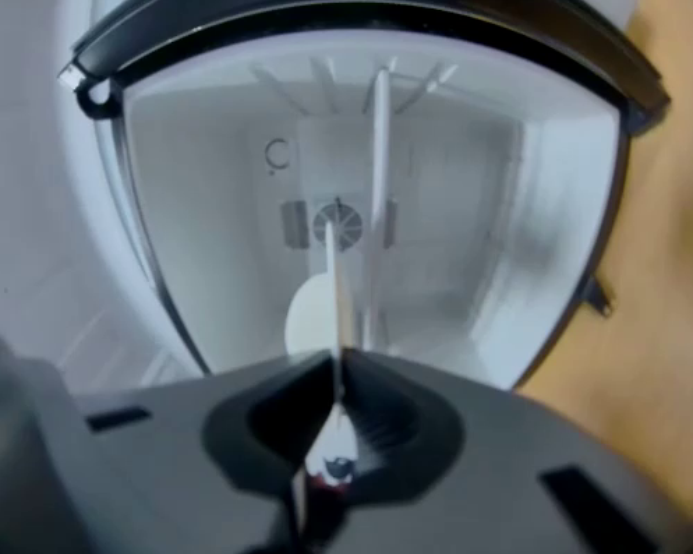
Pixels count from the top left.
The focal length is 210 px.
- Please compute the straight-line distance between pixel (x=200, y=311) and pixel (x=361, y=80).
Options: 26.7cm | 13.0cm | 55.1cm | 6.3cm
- 26.7cm
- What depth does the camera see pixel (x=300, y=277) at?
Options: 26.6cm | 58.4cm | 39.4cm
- 39.4cm
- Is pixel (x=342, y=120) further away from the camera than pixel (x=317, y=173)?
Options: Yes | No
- No
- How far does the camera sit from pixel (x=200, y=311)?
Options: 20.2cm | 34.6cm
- 20.2cm
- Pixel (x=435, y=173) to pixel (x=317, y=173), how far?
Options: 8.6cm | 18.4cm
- 18.4cm
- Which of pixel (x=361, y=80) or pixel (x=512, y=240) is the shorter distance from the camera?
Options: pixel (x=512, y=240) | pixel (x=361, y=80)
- pixel (x=361, y=80)
